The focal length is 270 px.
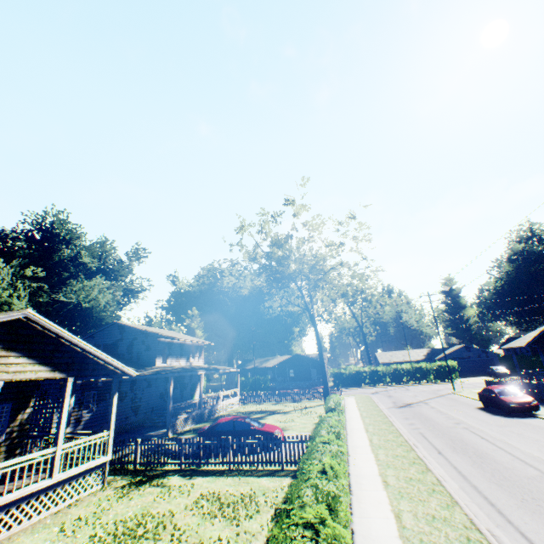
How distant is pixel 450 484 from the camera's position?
9484 millimetres

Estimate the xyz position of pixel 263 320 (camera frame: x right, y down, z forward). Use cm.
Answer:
(-253, 1361, 7706)

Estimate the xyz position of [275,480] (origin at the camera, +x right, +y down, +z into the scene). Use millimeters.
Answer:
(153, 8367, 10906)

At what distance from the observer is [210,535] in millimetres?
7574

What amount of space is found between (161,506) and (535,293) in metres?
79.4

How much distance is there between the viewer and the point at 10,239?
39312mm

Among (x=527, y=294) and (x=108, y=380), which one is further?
(x=527, y=294)

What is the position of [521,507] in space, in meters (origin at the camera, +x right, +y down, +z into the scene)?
(7.14, 6.75, 7.78)

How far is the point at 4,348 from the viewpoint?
8914 mm

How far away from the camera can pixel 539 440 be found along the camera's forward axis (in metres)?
13.1

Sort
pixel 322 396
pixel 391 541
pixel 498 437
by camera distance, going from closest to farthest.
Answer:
pixel 391 541 < pixel 498 437 < pixel 322 396

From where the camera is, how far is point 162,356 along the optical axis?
29.0 metres

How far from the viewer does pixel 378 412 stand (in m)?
22.5

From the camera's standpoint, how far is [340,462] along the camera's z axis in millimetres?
8633

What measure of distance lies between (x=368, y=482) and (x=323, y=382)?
21855mm

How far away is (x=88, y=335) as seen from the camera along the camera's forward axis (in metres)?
29.8

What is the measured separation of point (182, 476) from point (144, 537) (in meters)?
4.76

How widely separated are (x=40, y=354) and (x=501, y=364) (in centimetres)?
7759

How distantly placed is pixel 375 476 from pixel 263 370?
182 feet

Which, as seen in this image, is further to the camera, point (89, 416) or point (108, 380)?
point (108, 380)

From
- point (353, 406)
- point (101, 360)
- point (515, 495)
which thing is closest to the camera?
point (515, 495)

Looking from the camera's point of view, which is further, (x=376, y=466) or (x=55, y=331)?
(x=376, y=466)

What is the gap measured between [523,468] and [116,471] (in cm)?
1761
